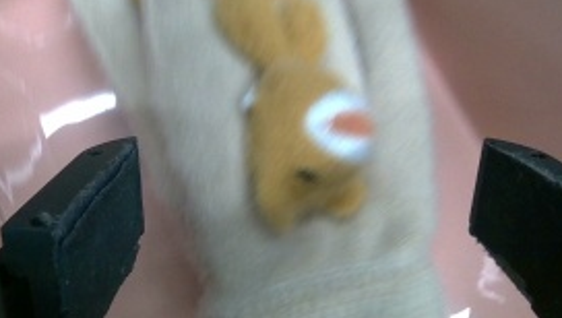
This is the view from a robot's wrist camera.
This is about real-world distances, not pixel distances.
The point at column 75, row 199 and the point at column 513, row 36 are 14.5 cm apart.
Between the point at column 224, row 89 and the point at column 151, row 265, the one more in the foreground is the point at column 224, row 89.
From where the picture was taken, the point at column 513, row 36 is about 15.1 cm away.
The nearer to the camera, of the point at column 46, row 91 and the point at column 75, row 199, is the point at column 75, row 199.
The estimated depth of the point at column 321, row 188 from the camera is 12.4 cm.
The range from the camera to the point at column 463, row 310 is 17.8 cm.
